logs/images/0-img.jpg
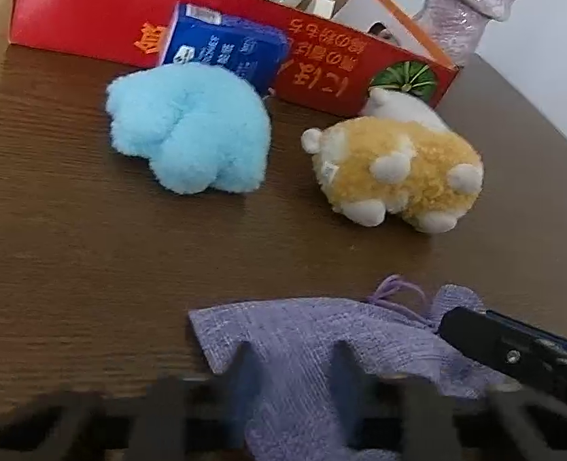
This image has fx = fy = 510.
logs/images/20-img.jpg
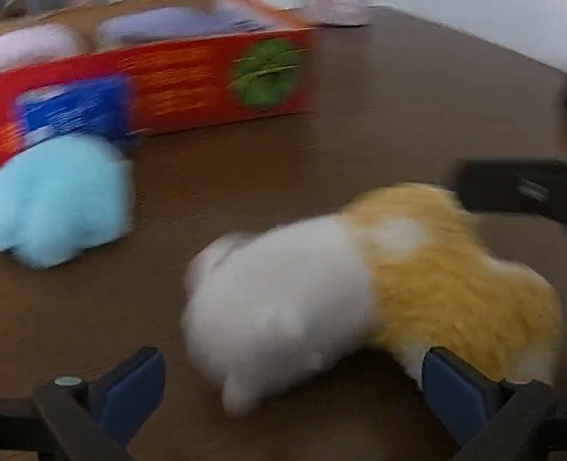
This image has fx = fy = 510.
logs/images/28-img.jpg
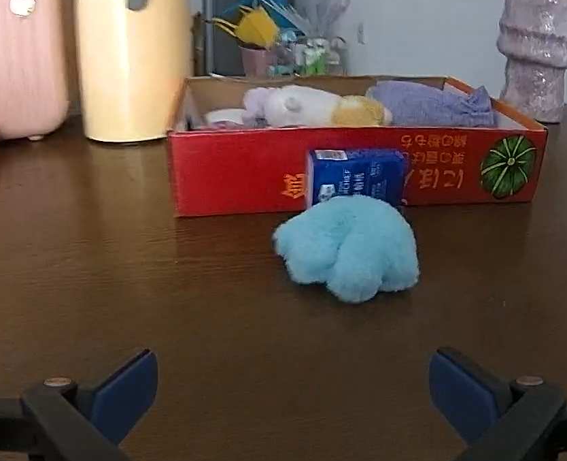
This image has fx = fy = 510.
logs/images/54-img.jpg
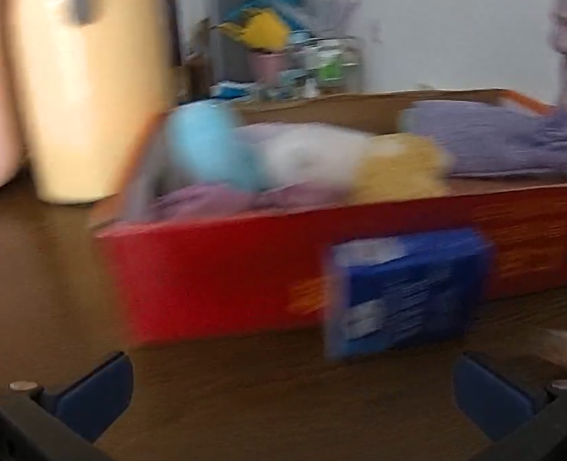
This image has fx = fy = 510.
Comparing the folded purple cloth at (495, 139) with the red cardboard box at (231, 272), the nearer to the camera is the red cardboard box.
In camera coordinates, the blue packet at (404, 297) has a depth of 0.22 meters.
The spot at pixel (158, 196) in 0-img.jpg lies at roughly 0.23 meters from the camera.
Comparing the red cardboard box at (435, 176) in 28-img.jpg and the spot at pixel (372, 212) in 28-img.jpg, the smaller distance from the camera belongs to the spot at pixel (372, 212) in 28-img.jpg.
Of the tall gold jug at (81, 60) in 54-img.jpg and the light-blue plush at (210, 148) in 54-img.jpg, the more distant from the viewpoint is the tall gold jug.
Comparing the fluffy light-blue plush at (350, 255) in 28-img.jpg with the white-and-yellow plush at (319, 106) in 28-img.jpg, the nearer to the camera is the fluffy light-blue plush.
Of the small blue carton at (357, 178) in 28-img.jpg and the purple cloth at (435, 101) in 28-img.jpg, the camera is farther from the purple cloth.
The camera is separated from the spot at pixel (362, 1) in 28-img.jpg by 1.90 meters.
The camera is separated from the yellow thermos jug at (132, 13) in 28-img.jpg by 0.49 meters.
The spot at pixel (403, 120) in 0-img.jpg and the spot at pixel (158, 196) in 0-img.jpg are 0.16 meters apart.
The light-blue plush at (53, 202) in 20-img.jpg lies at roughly 0.23 meters from the camera.
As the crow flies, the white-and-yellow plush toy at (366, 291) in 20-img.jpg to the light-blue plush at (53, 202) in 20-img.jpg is 0.16 meters.
